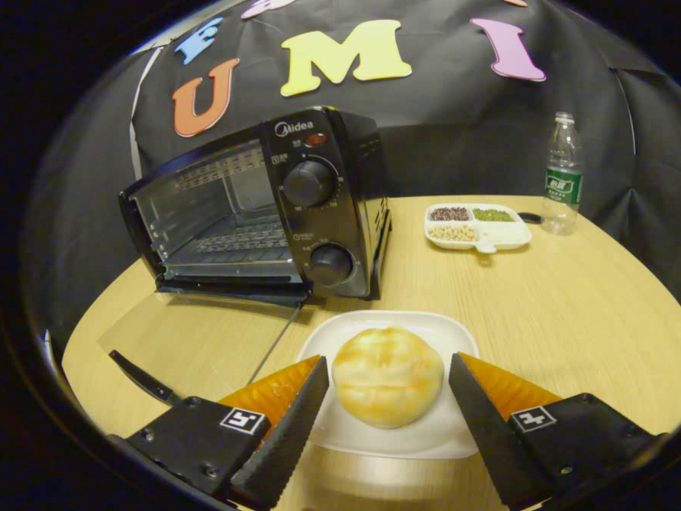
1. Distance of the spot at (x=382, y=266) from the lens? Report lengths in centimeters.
~29.8 cm
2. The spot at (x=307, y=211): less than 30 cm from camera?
yes
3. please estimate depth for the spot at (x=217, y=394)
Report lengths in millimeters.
~172 mm
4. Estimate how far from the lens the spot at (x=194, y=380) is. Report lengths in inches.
~7.5 in
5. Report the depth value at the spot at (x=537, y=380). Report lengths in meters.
~0.112 m
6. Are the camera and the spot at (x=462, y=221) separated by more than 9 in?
yes
